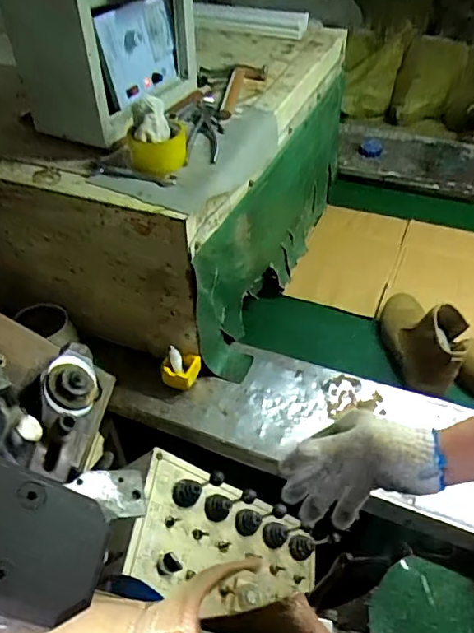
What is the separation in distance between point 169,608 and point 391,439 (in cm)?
27.6

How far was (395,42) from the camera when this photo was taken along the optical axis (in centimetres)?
229.6

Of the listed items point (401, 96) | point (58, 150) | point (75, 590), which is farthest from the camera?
point (401, 96)

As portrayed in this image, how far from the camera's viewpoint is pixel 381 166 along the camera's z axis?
1.49 meters

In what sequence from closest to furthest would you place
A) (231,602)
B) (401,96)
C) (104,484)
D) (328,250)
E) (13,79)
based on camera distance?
(104,484), (231,602), (13,79), (328,250), (401,96)

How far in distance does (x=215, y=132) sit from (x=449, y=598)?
81.4cm

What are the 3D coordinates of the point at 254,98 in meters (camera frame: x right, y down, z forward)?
(0.034, -0.435, 1.078)

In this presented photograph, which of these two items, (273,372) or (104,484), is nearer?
(104,484)

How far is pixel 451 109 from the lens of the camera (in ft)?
7.16

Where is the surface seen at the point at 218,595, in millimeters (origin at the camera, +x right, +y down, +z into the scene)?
(-26, 394, 688)

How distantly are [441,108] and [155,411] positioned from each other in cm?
197.3

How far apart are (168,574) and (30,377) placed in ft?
1.27

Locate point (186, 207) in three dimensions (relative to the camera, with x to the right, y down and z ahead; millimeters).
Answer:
(-76, -160, 783)

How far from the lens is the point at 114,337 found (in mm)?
1022

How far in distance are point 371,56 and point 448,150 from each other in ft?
2.93

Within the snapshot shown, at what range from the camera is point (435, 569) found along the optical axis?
42.3 cm

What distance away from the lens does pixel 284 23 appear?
1.30 metres

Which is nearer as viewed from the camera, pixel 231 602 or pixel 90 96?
pixel 231 602

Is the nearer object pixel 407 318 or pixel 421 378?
pixel 421 378

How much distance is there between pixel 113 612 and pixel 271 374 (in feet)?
2.28

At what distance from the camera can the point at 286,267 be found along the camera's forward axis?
125.9 cm

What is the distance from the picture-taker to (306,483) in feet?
1.77

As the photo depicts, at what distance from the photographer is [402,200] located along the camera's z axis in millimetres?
1495
